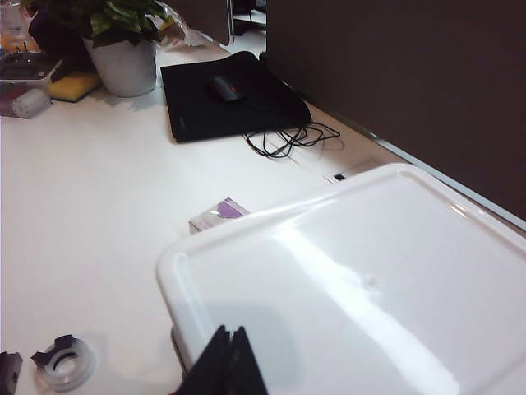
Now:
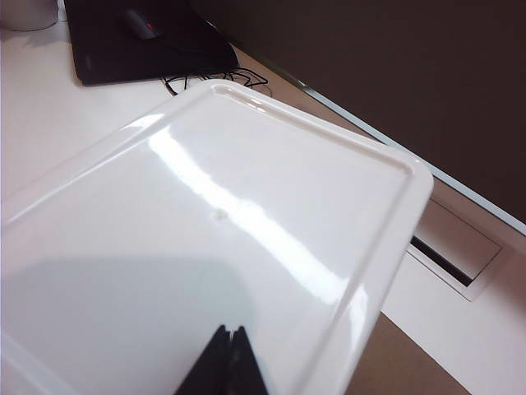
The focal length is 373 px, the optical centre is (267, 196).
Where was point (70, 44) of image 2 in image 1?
[166, 107]
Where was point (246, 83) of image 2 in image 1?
[319, 137]
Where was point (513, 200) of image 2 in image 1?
out of view
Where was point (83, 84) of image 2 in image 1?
[178, 142]
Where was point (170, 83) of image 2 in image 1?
[250, 138]
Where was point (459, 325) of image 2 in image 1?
out of view
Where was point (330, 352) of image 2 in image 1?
out of view
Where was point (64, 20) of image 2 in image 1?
[161, 86]
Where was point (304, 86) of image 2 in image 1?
[376, 138]
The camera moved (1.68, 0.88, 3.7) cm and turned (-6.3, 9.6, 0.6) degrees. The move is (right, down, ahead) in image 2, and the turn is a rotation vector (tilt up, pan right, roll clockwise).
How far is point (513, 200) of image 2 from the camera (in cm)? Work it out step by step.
Same point in image 1: out of view, so can't triangulate
Depth by eye ≈ 47.6 cm
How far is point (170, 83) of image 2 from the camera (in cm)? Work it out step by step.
Same point in image 1: (250, 138)
Lens distortion: small
Corrected for the turn = (250, 138) rotated by (6.3, -9.6, -0.6) degrees = (184, 94)
Parallax in x = 184 - 170 = 14 px
Pixels from centre = 184 - 267 = -83 px
Depth = (focal length × move right - pixels from centre × move ahead) / parallax = (373 × 1.68 - (-83) × 3.7) / 14 = (626.64 - (-307.1)) / 14 = 933.74 / 14 = 66.7 cm
